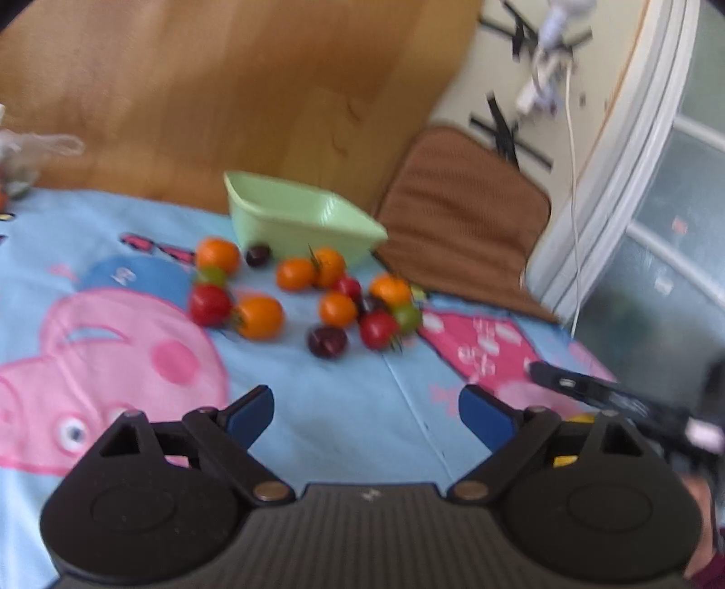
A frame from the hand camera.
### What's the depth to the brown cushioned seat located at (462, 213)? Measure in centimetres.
54 cm

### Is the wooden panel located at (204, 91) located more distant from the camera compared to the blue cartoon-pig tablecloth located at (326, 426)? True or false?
true

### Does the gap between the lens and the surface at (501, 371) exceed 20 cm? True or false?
true

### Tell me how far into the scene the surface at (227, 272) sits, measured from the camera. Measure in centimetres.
24 cm

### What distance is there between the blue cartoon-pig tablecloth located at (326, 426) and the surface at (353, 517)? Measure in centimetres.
13 cm

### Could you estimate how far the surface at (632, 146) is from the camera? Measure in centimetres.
50 cm

